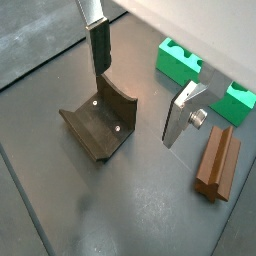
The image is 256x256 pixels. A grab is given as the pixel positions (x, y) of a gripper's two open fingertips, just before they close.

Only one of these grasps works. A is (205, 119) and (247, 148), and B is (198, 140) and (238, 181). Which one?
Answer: B

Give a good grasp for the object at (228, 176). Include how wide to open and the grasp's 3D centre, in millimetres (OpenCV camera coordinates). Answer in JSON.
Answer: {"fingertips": [[196, 149], [237, 177]], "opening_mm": 75, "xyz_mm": [170, 49, 288]}

